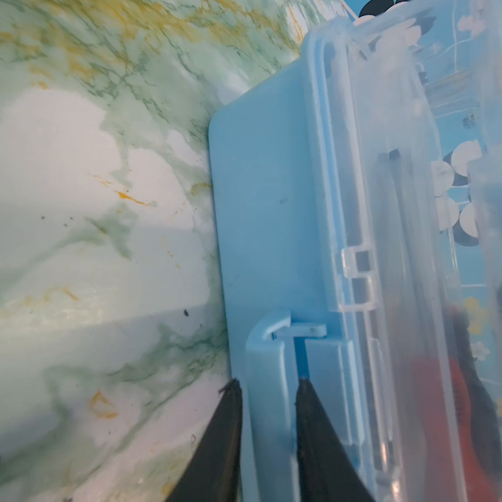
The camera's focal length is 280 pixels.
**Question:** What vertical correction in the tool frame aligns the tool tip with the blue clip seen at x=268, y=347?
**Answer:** 0.017 m up

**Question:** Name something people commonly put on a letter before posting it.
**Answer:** a postage stamp

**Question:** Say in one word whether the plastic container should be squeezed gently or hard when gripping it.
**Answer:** Gently

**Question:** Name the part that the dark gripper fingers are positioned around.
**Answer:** the blue handle or latch

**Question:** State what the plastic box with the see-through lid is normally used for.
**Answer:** It is used to store small items and keep them together.

